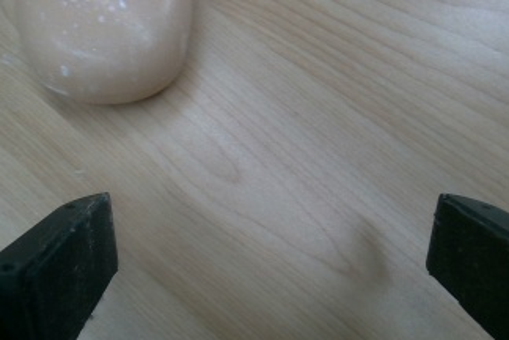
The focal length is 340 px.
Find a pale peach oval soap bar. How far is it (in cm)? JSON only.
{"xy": [104, 46], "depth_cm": 10.0}
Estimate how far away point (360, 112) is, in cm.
12.5
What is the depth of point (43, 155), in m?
0.117
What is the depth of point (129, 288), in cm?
10.8
